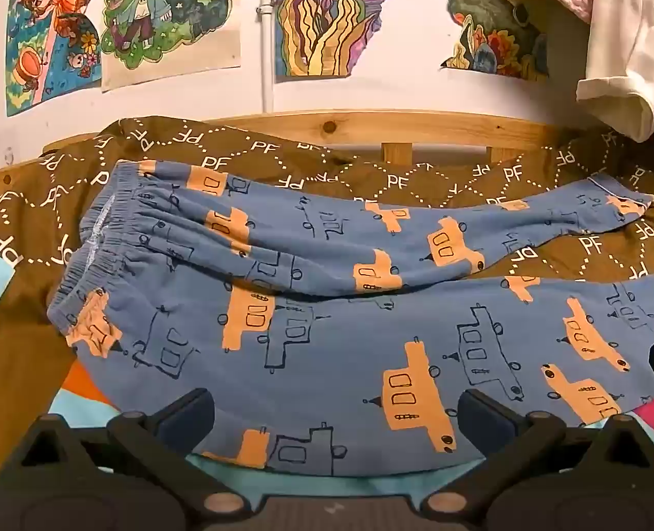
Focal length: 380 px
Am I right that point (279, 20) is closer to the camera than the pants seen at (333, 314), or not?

No.

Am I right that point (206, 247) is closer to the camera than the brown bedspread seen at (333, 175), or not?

Yes.

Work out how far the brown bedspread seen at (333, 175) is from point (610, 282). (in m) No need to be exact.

~0.38 metres.

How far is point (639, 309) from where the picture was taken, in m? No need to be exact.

~0.29 metres.

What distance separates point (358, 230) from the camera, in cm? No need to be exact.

~39 centimetres.

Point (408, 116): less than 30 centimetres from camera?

No.

